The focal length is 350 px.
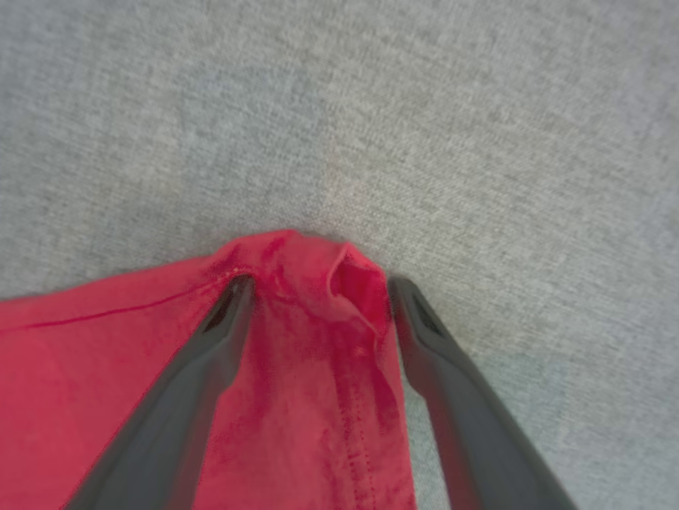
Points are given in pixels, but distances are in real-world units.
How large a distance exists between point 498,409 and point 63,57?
121 millimetres

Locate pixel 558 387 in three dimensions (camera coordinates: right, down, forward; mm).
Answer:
(64, 39, 107)

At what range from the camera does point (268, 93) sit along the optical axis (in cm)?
8.1

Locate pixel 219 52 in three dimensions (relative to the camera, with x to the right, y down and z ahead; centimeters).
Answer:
(-2.8, -4.8, 7.9)

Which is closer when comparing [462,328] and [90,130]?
[90,130]

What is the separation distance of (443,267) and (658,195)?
0.062 meters

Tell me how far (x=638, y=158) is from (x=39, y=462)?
0.189 m

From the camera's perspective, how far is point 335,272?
0.310 feet

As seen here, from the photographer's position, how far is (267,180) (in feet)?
0.280

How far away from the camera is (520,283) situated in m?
0.100

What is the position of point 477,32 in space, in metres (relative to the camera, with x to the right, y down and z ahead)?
(0.033, -0.053, 0.084)

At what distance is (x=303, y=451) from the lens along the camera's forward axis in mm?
104

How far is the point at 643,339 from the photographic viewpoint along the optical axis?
0.351 feet

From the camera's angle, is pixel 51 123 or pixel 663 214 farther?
pixel 663 214

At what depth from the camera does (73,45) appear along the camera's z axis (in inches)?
2.91

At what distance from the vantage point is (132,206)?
0.084 m

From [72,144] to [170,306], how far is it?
1.87 inches

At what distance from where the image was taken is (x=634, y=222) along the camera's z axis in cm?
9.9

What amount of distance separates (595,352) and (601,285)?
0.020m

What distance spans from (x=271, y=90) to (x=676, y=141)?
107 millimetres

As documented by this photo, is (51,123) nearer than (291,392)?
Yes
